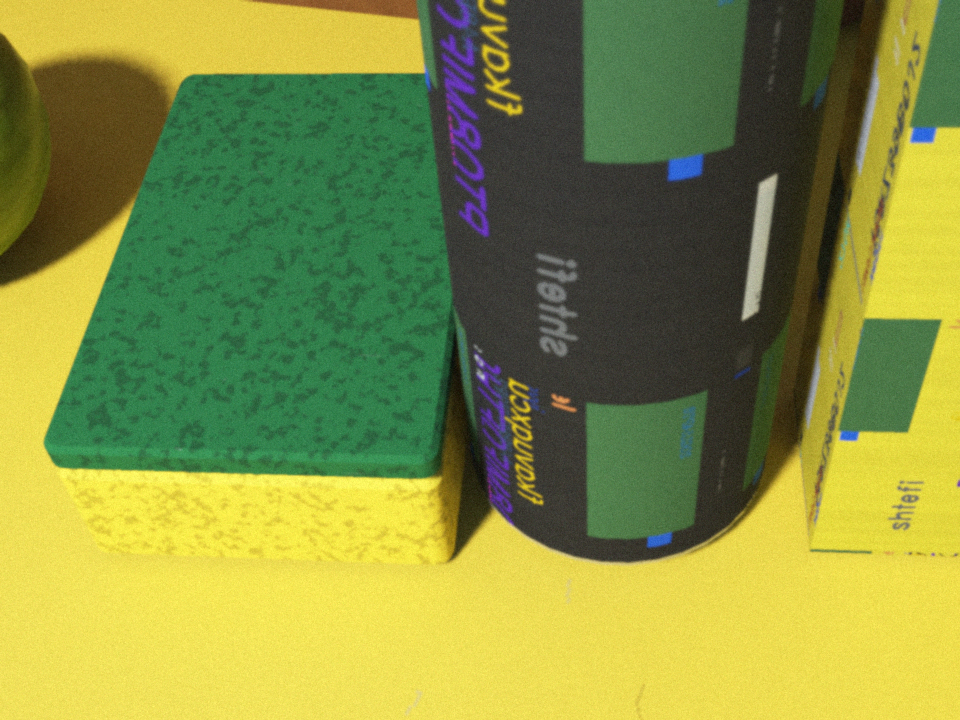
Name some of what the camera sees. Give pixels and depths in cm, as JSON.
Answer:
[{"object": "sponge", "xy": [275, 334], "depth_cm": 21.6}]

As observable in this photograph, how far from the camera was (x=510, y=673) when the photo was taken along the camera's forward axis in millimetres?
207

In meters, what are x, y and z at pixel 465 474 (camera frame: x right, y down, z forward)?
(-0.003, 0.021, 0.234)

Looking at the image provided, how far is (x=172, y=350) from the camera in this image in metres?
0.21

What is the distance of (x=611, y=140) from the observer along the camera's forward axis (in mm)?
146

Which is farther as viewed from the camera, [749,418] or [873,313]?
[749,418]

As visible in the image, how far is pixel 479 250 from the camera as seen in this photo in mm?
172

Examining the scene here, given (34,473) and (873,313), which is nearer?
(873,313)

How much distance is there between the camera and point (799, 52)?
0.14 metres

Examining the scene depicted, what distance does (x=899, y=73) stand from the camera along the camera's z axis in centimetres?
15.4

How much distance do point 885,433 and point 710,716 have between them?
0.170ft

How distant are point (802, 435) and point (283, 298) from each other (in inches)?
3.74

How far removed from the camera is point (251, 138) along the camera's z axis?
9.88 inches

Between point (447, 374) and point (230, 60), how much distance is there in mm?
150

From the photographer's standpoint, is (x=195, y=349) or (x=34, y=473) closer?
(x=195, y=349)

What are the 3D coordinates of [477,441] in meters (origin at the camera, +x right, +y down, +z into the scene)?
(0.000, 0.014, 0.215)

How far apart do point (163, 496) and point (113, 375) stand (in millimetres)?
22

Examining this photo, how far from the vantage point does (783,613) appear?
0.692 ft
